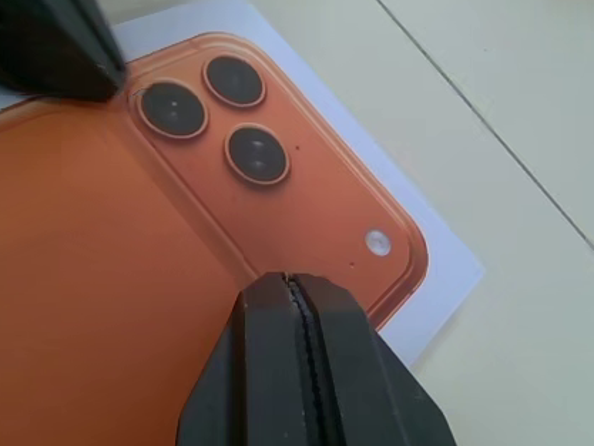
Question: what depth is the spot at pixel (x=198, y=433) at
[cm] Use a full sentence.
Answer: In camera coordinates, the spot at pixel (x=198, y=433) has a depth of 6.0 centimeters.

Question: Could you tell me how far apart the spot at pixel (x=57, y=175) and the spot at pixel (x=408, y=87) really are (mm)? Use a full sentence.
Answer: The distance from the spot at pixel (x=57, y=175) to the spot at pixel (x=408, y=87) is 131 millimeters.

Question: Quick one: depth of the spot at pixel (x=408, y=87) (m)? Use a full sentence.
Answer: The depth of the spot at pixel (x=408, y=87) is 0.197 meters.

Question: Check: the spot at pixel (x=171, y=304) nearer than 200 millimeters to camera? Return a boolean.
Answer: True

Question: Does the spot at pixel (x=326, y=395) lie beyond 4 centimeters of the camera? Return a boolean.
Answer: True

